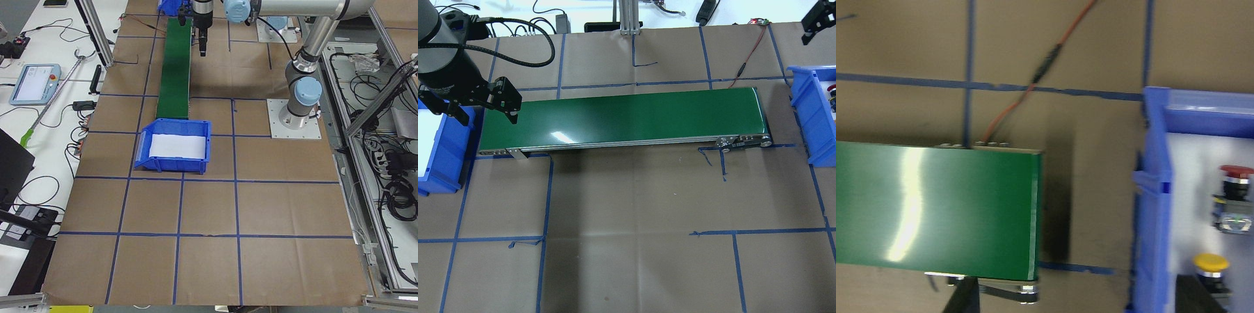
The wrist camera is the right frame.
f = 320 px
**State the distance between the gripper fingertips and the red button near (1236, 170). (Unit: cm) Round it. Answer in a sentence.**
The red button near (1236, 170) sits 31 centimeters from the gripper's fingertips.

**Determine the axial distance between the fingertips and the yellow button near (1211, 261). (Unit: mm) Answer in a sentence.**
The along-axis distance from the fingertips to the yellow button near (1211, 261) works out to 219 millimeters.

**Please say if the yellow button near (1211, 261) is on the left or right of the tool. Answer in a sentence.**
Horizontally, the yellow button near (1211, 261) is offset from the gripper to the right.

